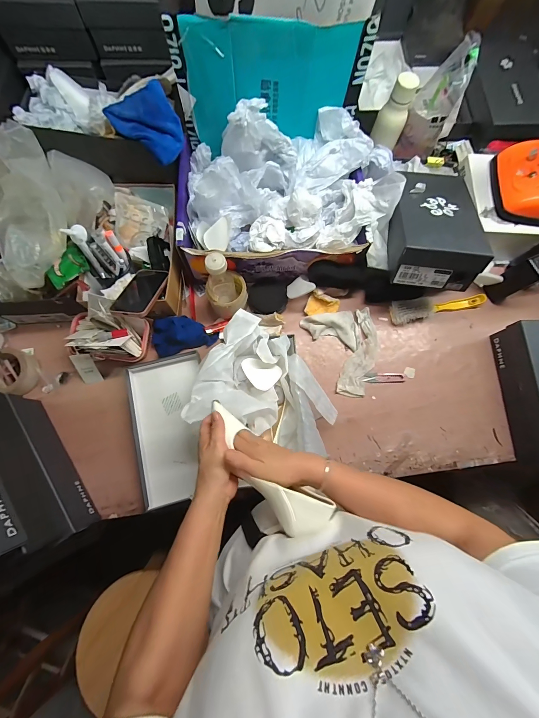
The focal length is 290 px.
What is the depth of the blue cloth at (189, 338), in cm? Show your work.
Edge pixels: (156, 351), (217, 335)
Physical span parallel to the image plane: about 14.6 cm
Span in the image = sqrt((217 - 156)^2 + (351 - 335)^2) = 63 px
Distance = focal length * physical span / span in the image = 290 * 14.6 / 63 = 67.2 cm
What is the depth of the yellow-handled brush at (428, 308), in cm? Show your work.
Edge pixels: (389, 315), (486, 301)
Physical span parallel to the image plane: about 23.6 cm
Span in the image = sqrt((486 - 389)^2 + (315 - 301)^2) = 98 px
Distance = focal length * physical span / span in the image = 290 * 23.6 / 98 = 69.8 cm
